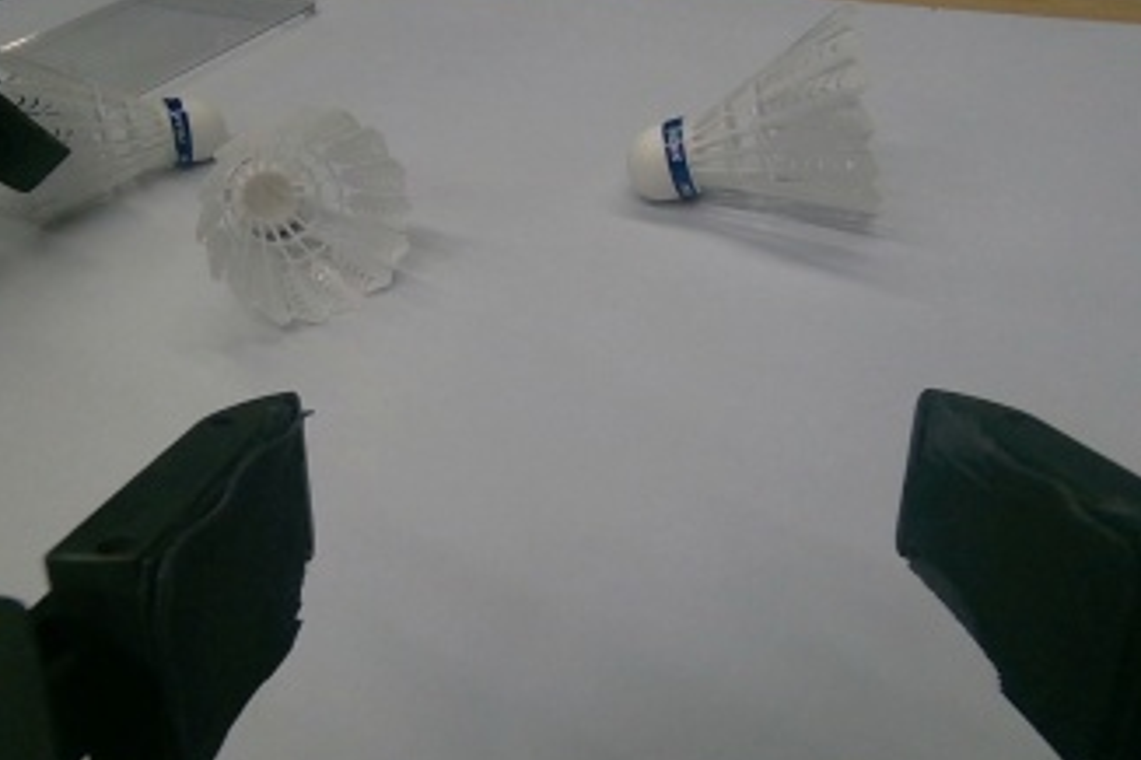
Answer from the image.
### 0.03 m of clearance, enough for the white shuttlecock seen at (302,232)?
No

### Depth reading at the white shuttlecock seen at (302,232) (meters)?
0.225

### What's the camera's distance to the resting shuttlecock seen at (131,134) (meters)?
0.300

